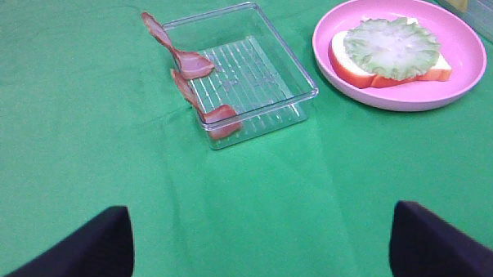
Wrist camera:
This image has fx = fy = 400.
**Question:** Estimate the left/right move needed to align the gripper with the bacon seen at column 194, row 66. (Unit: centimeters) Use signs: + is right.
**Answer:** -8.0

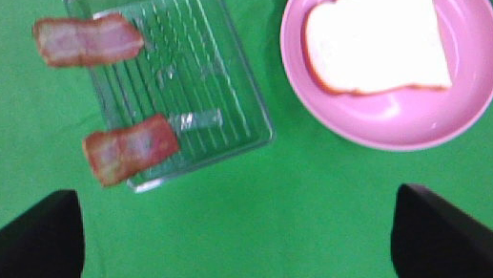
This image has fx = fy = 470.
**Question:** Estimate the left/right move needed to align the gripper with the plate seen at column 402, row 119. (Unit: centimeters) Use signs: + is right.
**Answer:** 16.5

